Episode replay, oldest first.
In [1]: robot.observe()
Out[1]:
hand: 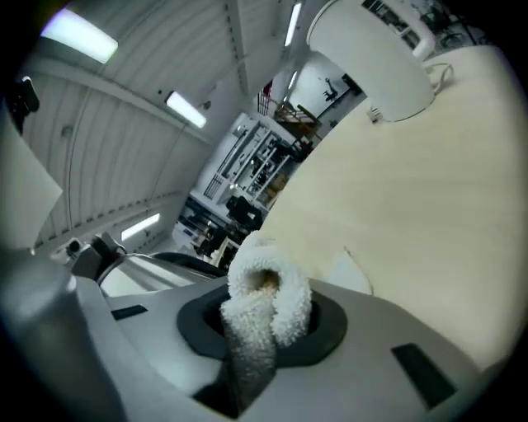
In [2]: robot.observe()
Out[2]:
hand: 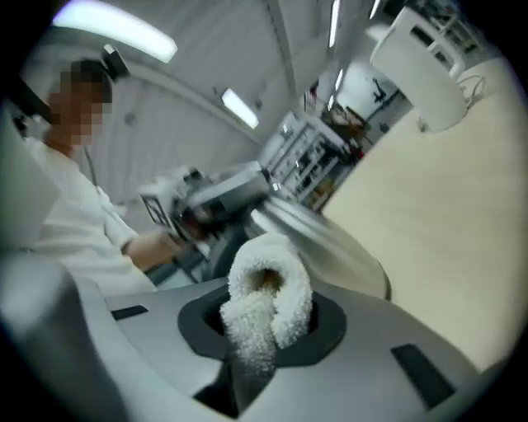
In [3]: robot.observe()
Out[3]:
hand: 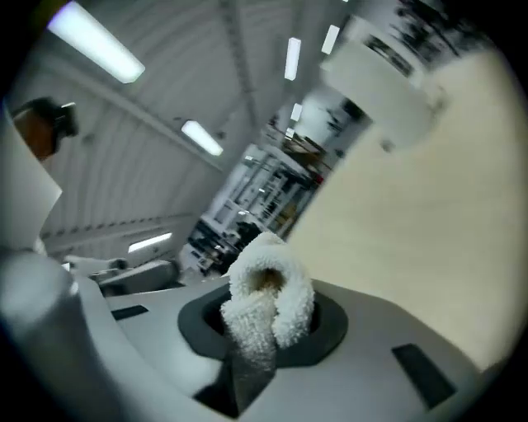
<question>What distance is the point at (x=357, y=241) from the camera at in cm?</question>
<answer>~21.8 cm.</answer>
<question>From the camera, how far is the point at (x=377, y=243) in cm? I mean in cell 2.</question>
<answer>~19.6 cm.</answer>
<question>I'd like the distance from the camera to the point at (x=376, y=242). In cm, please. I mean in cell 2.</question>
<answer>~20.2 cm.</answer>
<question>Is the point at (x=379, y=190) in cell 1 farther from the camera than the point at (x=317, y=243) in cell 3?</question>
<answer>No.</answer>
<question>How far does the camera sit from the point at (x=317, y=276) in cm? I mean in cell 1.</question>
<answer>~16.3 cm.</answer>
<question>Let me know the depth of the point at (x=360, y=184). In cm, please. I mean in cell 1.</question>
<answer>~18.4 cm.</answer>
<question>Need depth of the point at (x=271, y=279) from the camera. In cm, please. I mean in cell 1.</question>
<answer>~7.1 cm.</answer>
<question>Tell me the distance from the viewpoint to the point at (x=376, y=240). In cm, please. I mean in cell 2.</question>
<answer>~20.4 cm.</answer>
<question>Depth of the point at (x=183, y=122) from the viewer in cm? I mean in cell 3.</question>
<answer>~166.1 cm.</answer>
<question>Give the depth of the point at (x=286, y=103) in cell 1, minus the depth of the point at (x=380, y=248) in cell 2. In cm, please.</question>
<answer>152.0 cm.</answer>
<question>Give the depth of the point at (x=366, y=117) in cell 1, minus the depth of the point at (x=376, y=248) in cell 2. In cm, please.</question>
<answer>7.8 cm.</answer>
